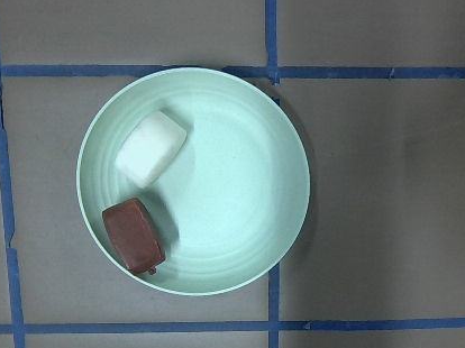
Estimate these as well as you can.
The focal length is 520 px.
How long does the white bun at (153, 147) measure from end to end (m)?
0.064 m or so.
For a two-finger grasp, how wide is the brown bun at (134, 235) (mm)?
Maybe 40 mm.
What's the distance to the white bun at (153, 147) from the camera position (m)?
Close to 0.453 m.
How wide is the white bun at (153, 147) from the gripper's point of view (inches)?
I'd put it at 1.6 in.
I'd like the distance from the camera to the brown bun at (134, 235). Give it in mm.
Approximately 455 mm.
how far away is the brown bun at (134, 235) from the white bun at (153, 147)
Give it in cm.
About 7.8 cm apart.
